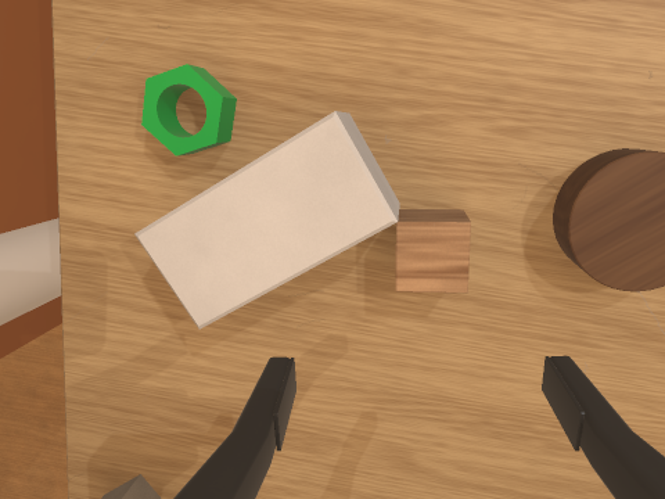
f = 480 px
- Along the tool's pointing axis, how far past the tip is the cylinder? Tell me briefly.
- 7.8 centimetres or so.
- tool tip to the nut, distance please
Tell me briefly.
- Estimated at 15.6 centimetres.
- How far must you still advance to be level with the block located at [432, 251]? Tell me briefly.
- Approx. 7.6 centimetres.
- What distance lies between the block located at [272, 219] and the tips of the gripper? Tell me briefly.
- Close to 8.4 centimetres.
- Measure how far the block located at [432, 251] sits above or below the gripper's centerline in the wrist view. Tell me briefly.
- It's 0.6 centimetres up.
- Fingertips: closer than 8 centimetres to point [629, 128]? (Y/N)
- N
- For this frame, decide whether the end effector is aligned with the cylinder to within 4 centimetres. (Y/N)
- N
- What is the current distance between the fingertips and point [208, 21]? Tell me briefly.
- The gap is 17.1 centimetres.
